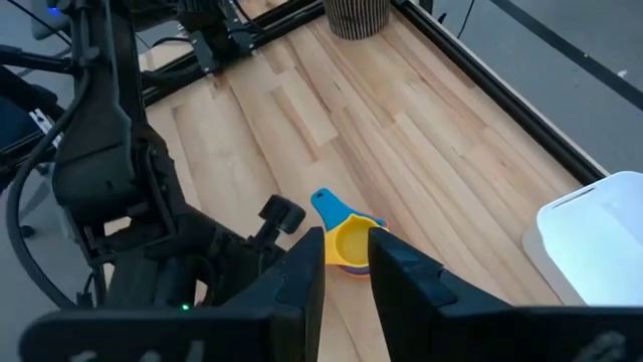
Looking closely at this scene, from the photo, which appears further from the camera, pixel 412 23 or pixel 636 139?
pixel 636 139

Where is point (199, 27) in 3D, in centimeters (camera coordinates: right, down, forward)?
(-23.4, -30.7, 63.8)

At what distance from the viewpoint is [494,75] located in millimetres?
552

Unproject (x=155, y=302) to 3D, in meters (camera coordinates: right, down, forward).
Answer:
(-0.114, 0.083, 0.226)

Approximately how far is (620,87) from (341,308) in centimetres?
178.1

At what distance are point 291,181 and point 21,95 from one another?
51.6 cm

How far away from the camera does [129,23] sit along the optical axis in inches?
11.83

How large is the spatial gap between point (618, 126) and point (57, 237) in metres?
2.675

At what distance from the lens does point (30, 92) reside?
592 millimetres

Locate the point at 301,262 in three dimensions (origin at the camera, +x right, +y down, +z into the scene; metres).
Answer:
(-0.004, 0.019, 0.077)

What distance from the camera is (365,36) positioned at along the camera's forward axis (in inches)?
26.37

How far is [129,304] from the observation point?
0.710 feet

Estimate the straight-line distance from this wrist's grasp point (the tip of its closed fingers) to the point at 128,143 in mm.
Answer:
195

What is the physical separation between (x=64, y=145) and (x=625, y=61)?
213.5 cm

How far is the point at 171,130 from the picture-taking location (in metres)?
0.670

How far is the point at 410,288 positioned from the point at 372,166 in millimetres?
474

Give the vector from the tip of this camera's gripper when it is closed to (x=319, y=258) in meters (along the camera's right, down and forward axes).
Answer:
(-0.010, 0.000, -0.028)

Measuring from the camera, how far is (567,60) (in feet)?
5.164

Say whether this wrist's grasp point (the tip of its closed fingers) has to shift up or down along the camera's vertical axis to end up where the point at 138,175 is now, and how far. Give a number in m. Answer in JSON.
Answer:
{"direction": "up", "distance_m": 0.024}

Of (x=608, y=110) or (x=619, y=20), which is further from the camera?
(x=619, y=20)

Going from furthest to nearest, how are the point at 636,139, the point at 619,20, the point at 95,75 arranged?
1. the point at 619,20
2. the point at 636,139
3. the point at 95,75

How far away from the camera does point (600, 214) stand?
1.365ft

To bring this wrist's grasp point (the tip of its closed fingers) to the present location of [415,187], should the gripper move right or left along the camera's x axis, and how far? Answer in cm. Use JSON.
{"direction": "right", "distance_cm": 14.2}

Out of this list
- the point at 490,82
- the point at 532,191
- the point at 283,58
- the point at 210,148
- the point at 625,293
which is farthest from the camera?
the point at 283,58

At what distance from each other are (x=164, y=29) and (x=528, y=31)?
179.8cm

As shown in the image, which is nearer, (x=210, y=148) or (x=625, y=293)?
(x=625, y=293)

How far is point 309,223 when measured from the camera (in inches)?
20.33
